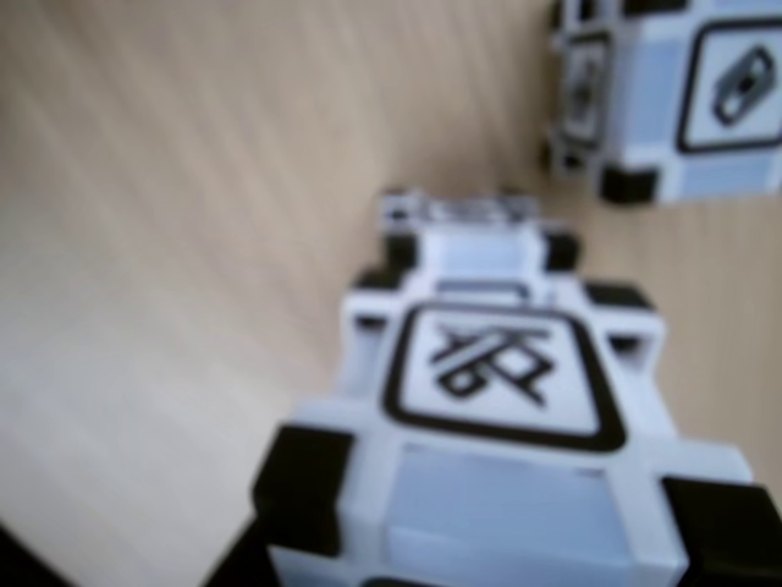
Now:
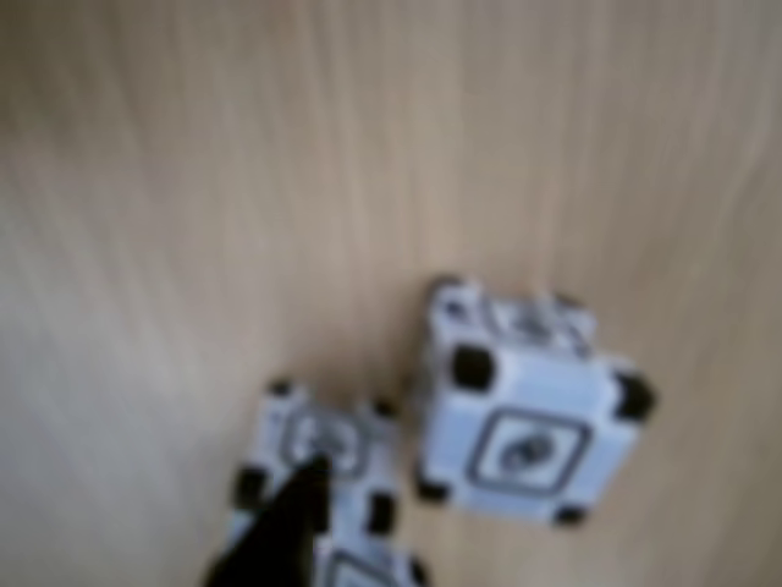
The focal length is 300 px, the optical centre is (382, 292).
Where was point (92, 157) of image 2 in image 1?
[103, 340]
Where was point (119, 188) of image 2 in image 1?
[125, 355]
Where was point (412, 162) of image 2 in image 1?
[309, 286]
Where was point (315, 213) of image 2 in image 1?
[256, 336]
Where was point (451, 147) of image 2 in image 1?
[332, 269]
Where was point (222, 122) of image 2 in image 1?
[175, 298]
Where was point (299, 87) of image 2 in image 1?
[215, 263]
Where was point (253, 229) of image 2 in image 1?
[219, 357]
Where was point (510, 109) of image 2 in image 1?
[363, 234]
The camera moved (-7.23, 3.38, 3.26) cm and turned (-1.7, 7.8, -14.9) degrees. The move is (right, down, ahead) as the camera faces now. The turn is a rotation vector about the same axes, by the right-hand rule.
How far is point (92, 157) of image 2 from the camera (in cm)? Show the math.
In image 1: (103, 340)
Lens distortion: small
Corrected for the turn = (103, 340) rotated by (1.7, -7.8, 14.9) degrees = (13, 247)
Parallax in y = 247 - 157 = 90 px
Pixels from centre = 247 - 292 = -45 px
Depth = (focal length * move down - pixels from centre * move ahead) / parallax = (300 * 3.38 - (-45) * 3.26) / 90 = (1014 - (-146.7)) / 90 = 1160.7 / 90 = 12.9 cm
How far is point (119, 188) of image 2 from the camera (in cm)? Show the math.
In image 1: (125, 355)
Lens distortion: small
Corrected for the turn = (125, 355) rotated by (1.7, -7.8, 14.9) degrees = (37, 271)
Parallax in y = 271 - 188 = 83 px
Pixels from centre = 271 - 292 = -21 px
Depth = (focal length * move down - pixels from centre * move ahead) / parallax = (300 * 3.38 - (-21) * 3.26) / 83 = (1014 - (-68.46)) / 83 = 1082.46 / 83 = 13.0 cm
